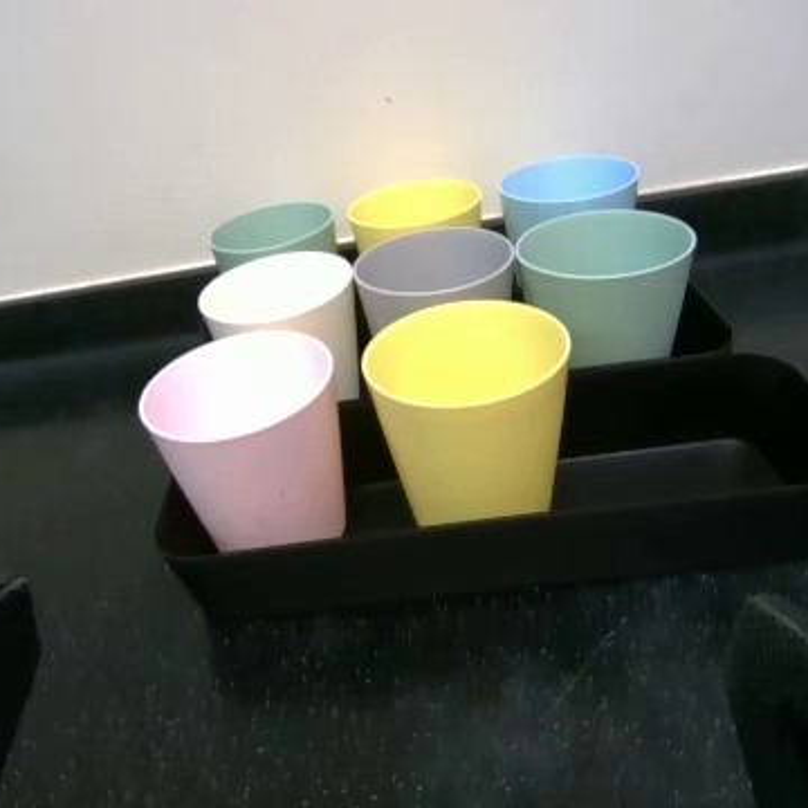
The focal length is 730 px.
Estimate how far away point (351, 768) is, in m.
0.24
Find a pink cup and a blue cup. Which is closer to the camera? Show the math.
Pink cup: pixel (236, 402), depth ≈ 31.2 cm
Blue cup: pixel (530, 189), depth ≈ 41.0 cm
Compare the depths: 31.2 < 41.0
Answer: pink cup
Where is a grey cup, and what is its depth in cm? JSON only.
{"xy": [445, 265], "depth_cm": 39.5}
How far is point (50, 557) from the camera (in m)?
0.36
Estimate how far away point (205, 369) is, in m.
0.30
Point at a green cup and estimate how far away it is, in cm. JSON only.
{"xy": [636, 243], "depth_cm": 36.2}
